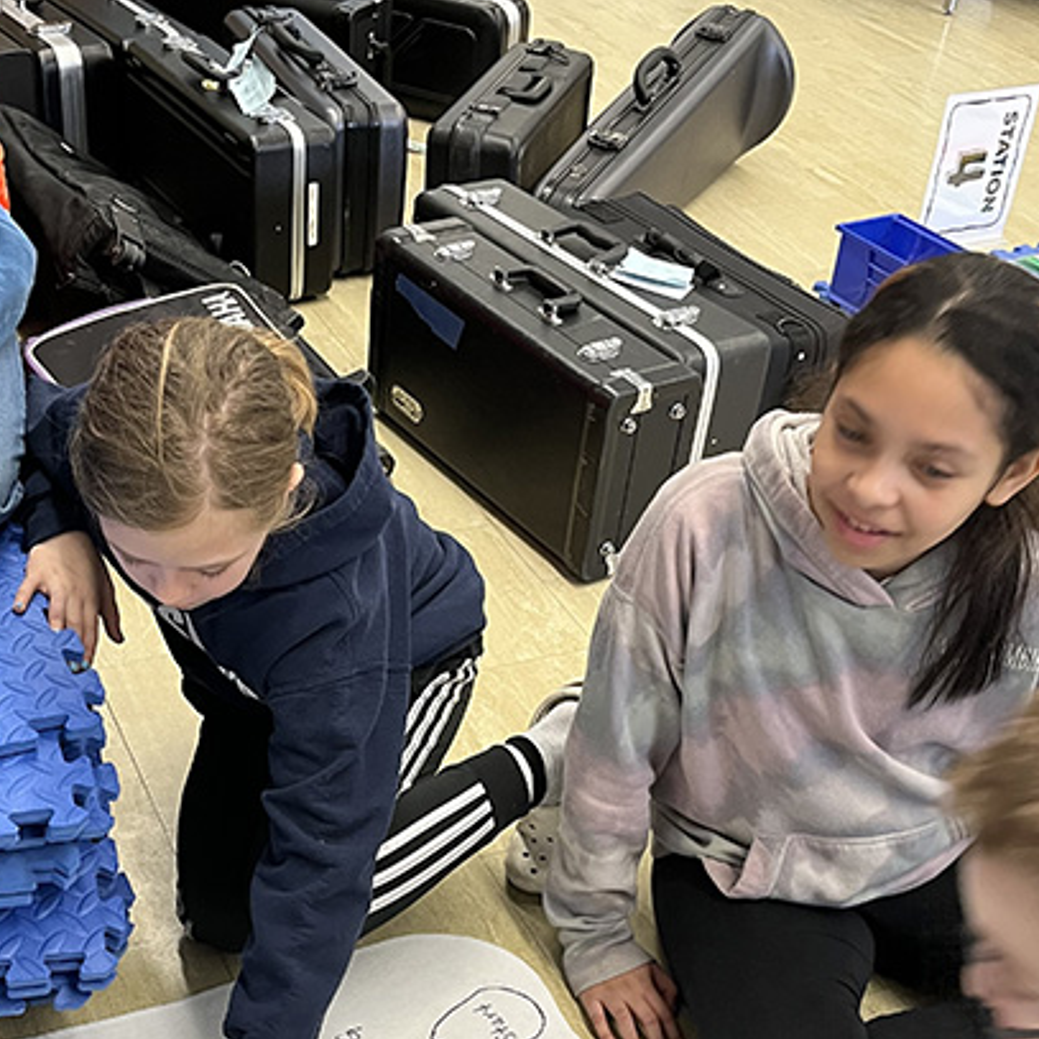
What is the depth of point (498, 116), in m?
2.627
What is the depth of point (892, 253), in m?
2.414
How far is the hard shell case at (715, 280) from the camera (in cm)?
208.4
